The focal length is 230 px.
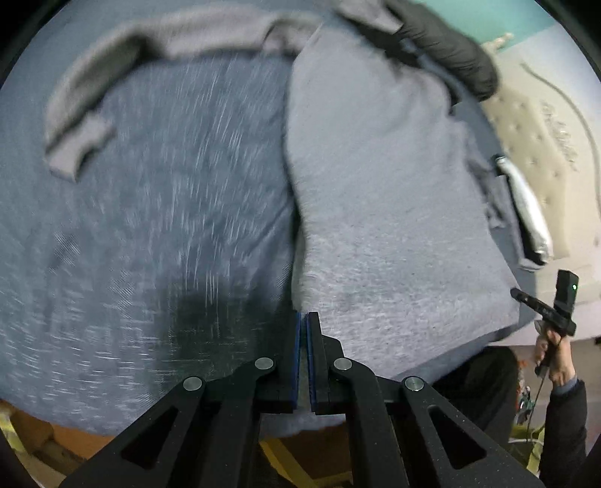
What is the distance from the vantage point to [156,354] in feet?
0.45

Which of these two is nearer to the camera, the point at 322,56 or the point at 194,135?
the point at 194,135

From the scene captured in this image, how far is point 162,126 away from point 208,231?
121mm

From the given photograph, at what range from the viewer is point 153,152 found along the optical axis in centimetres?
16.2

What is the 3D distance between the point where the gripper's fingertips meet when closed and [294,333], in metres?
0.03

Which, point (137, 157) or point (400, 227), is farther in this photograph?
point (400, 227)

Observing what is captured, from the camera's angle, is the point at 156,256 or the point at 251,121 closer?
the point at 156,256

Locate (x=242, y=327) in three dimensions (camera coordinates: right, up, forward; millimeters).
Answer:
(-45, -55, 168)

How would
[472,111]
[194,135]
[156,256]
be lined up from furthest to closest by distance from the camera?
[472,111], [194,135], [156,256]

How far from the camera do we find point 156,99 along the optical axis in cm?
16.4

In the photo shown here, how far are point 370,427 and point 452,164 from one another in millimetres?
520

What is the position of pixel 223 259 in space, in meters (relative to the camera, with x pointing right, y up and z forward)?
(-0.061, -0.003, 0.173)

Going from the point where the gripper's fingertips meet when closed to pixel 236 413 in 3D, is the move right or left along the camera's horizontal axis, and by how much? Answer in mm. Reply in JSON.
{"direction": "left", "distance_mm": 17}

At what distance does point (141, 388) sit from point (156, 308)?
6.6cm

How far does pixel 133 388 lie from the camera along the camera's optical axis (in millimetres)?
119

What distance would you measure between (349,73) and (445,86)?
39.7cm

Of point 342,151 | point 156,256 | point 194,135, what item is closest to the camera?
point 156,256

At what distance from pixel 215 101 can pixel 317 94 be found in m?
0.13

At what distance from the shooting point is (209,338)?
0.16m

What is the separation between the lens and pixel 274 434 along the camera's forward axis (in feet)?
0.50

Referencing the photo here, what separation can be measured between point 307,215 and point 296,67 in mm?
203

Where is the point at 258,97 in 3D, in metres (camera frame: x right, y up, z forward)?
(-0.050, 0.185, 0.222)

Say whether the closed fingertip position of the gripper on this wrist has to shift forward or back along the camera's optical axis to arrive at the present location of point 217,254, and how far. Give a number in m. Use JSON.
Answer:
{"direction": "forward", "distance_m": 0.041}

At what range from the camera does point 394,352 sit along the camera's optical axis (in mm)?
205

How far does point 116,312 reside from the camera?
0.423 ft

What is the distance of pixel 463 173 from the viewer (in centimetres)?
40.7

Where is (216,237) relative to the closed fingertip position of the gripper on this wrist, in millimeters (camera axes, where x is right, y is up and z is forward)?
(-67, 50, 44)
